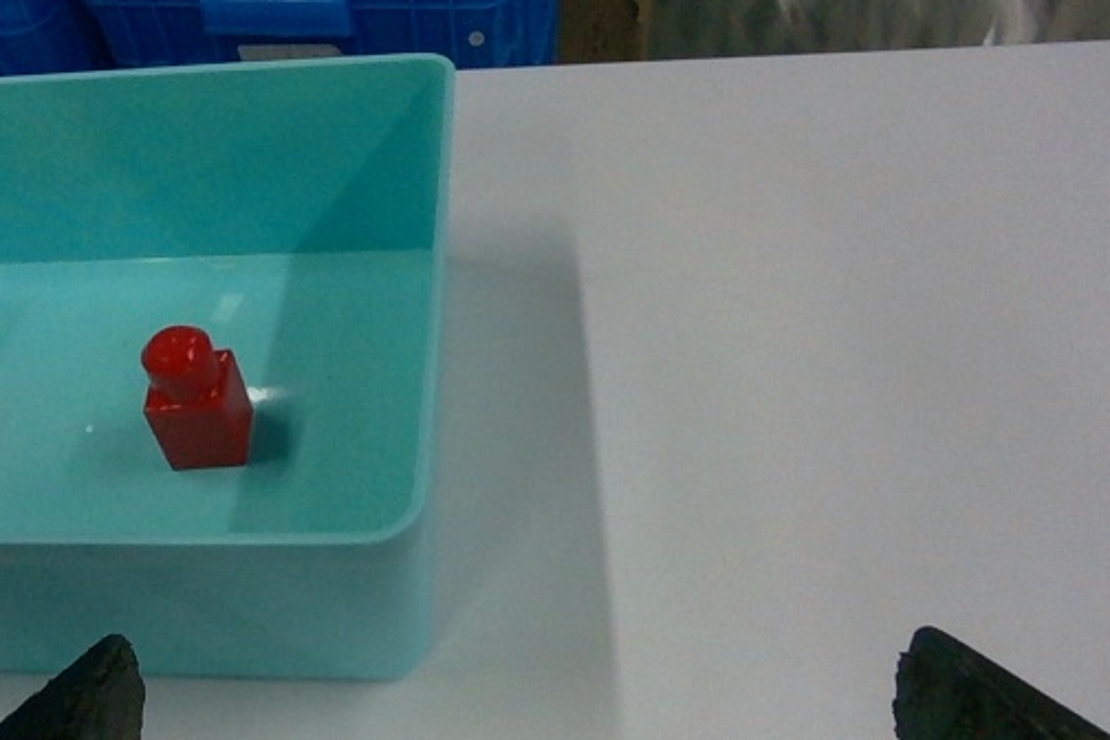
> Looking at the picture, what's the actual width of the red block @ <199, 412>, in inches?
I'd estimate 1.5 inches.
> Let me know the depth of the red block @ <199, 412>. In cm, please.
Roughly 33.1 centimeters from the viewpoint.
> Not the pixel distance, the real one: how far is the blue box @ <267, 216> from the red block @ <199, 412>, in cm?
About 12.7 centimeters, straight-line.
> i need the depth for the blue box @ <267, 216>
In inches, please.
16.5 inches or so.
